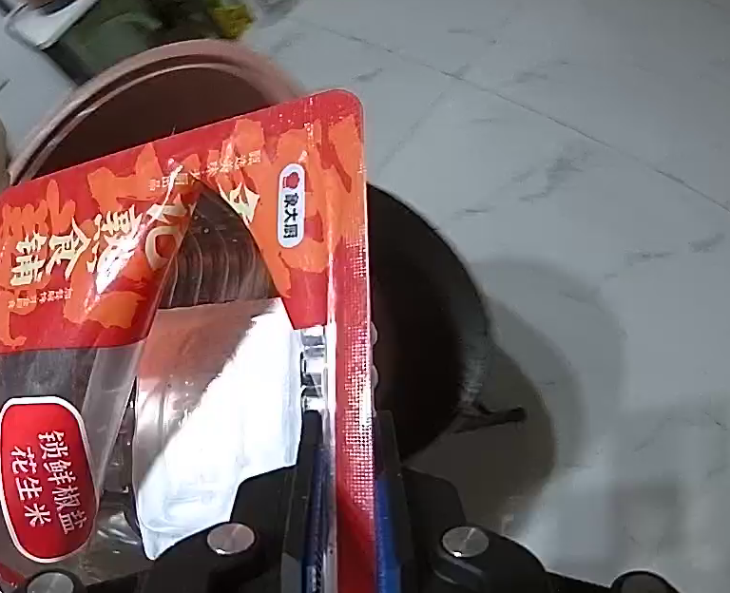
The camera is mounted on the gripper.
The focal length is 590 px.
From where the camera sits, does the surface at (153,181) lie nearer than the surface at (30,113)? True or false?
=> true
From this vantage point, how far off is the red snack packet at pixel (144,309)? Use meters.
=> 0.131m
What's the length of the vector from the surface at (153,181) to the surface at (30,113)? Use meters.
=> 1.656m
Tell me the distance from the viewpoint to the surface at (653,77). Use meters.
=> 1.013m
The surface at (248,9) and the red snack packet at pixel (144,309): distance? Use meters.
=> 1.477m
